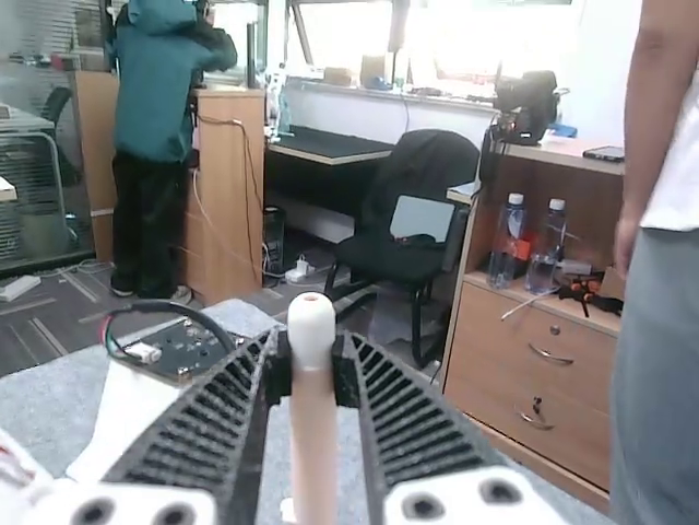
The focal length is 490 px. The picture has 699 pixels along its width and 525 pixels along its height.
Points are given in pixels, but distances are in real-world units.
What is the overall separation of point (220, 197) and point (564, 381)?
131.5 cm

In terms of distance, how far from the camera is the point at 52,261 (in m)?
2.19

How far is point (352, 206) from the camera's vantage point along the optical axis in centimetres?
226.6

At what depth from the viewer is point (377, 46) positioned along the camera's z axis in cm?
227.9

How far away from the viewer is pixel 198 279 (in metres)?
2.00

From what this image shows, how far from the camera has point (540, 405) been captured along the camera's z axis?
1202 millimetres

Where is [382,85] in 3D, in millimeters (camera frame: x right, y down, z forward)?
(182, -774, 2244)

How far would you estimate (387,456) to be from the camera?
0.09 metres

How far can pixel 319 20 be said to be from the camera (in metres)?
2.45

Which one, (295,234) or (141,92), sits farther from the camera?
(295,234)

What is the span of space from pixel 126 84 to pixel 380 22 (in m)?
1.16

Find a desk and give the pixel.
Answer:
(318, 142)

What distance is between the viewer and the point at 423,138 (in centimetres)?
181.1

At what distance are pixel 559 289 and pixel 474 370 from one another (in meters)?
0.30

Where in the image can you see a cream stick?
[311, 404]

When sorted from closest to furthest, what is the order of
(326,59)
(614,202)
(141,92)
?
(614,202) < (141,92) < (326,59)

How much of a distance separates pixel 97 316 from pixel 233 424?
1976 millimetres

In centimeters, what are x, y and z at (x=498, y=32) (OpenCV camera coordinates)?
(58.9, -84.8, 187.8)

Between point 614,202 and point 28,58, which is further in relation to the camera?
point 28,58
